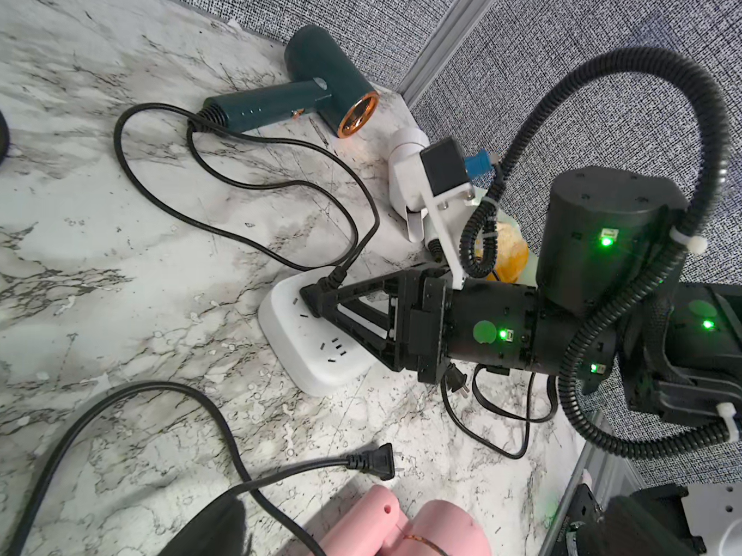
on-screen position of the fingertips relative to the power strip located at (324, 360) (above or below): Below.
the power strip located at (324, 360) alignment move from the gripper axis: Left 7.3 cm, down 7.9 cm.
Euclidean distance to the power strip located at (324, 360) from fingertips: 20.9 cm.
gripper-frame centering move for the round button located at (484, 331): Right 4.0 cm, down 2.2 cm.
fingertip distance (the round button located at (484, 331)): 13.3 cm.
